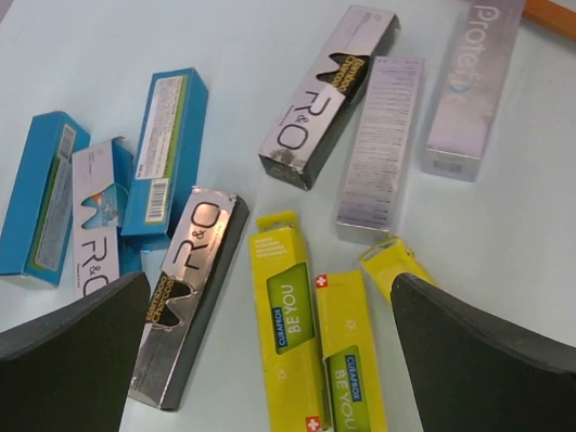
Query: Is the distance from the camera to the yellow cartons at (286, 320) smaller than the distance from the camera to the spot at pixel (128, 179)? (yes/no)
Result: yes
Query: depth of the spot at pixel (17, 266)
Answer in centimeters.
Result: 38.1 centimeters
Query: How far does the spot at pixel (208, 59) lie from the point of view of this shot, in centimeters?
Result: 49.8 centimeters
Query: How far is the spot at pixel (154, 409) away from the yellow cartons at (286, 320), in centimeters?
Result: 14.1 centimeters
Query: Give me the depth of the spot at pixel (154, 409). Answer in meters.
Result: 0.345 meters
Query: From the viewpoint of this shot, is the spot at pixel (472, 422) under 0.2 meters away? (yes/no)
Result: yes
